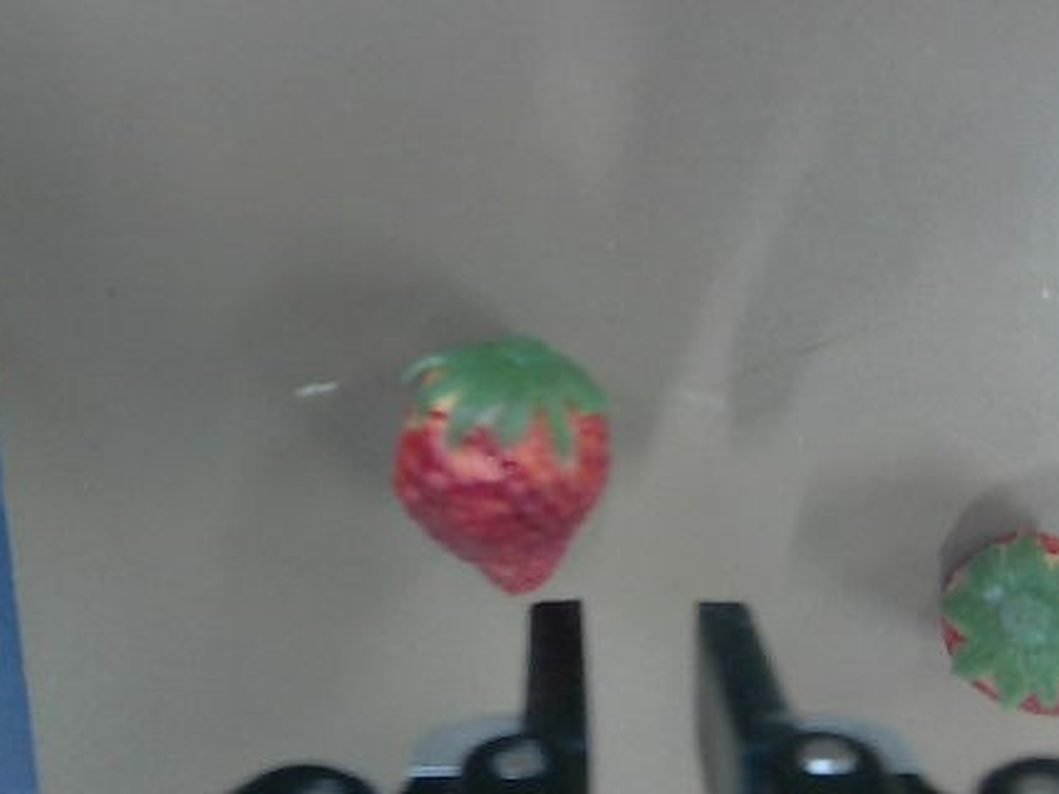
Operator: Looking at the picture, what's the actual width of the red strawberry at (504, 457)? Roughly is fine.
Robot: Approx. 3 cm
